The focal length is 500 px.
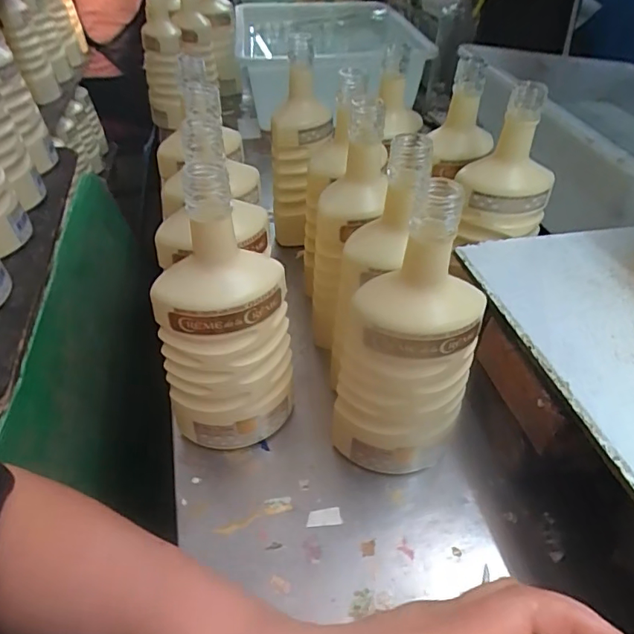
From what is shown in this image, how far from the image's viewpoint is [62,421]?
58.7 centimetres

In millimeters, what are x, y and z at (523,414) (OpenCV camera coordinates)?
(166, 78, 398)

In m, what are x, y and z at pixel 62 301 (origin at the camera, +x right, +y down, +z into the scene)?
(-0.343, -0.022, 0.669)

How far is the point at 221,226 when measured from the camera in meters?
0.334

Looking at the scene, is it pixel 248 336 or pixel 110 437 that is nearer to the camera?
pixel 248 336

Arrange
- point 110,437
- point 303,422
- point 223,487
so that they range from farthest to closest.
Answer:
1. point 110,437
2. point 303,422
3. point 223,487

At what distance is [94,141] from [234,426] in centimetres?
98.3

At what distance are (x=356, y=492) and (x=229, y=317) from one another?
0.195 m

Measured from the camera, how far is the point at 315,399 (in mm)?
524

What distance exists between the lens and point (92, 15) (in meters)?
0.966

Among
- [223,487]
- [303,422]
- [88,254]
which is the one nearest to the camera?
[223,487]

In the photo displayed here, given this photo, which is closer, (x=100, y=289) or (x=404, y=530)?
(x=404, y=530)

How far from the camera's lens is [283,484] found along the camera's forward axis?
434 millimetres

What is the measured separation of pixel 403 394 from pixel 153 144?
0.723 m

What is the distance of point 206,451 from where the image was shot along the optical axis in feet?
1.510

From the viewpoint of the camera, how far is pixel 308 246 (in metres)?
0.587

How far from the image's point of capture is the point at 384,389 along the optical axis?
38.3 centimetres

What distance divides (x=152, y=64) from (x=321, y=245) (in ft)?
1.677

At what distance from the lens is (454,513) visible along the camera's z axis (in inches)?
16.48

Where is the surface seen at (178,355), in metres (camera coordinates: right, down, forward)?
(-0.108, 0.030, 0.387)

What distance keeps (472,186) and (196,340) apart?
0.310 metres

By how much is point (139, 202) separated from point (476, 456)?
1209mm

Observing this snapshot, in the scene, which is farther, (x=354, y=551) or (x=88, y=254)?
(x=88, y=254)
